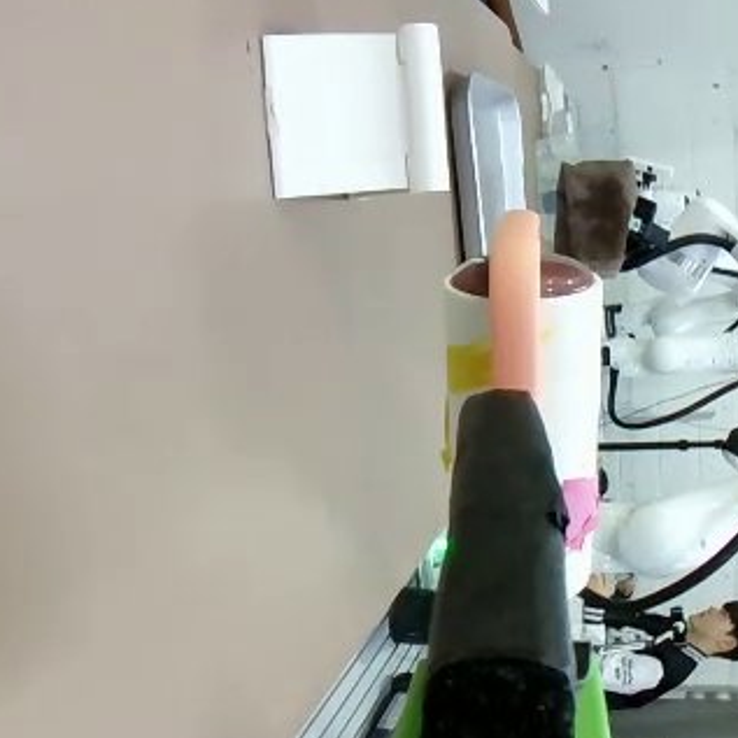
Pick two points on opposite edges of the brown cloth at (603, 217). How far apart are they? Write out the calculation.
Real span ≈ 10.0 cm
Edge pixels: (558, 215), (630, 219)
Apparent span = √((630 - 558)² + (219 - 215)²) = 72 px
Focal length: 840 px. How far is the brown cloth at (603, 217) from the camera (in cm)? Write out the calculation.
Distance = focal length · real span / apparent span = 840 · 10.0 / 72 = 116.7 cm
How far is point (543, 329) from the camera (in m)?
0.196
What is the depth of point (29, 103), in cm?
28.5
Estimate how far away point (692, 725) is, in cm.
421.9
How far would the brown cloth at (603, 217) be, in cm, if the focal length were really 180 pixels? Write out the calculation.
Distance = focal length · real span / apparent span = 180 · 10.0 / 72 = 25.0 cm
